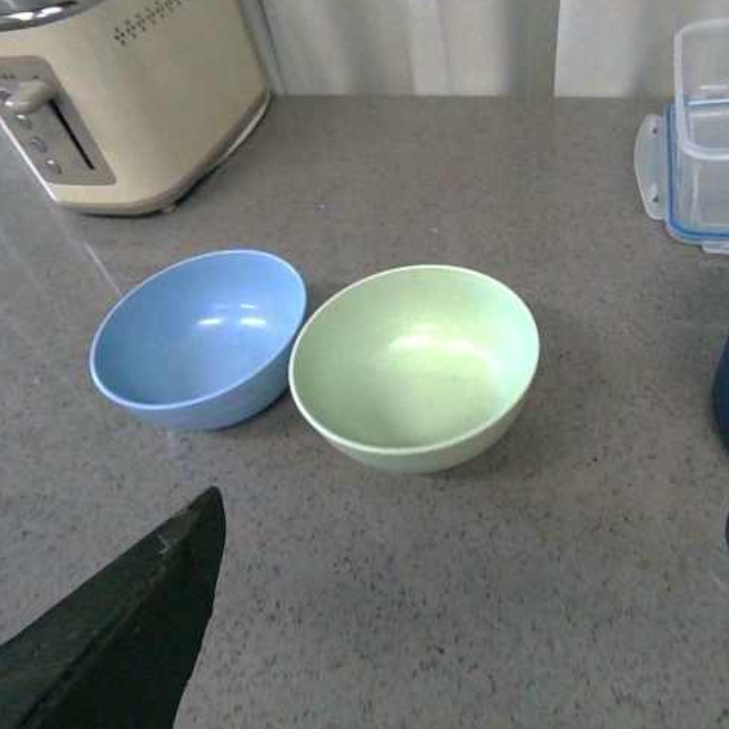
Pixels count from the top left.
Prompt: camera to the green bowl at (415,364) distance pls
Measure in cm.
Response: about 38.1 centimeters

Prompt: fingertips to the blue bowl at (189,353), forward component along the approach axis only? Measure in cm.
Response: about 28.5 centimeters

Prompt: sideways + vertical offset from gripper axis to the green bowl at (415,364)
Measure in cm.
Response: left 0.8 centimeters, then down 11.9 centimeters

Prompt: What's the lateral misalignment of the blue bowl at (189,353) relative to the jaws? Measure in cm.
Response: left 16.0 centimeters

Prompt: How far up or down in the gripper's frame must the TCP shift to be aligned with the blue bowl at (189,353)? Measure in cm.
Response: down 12.8 centimeters

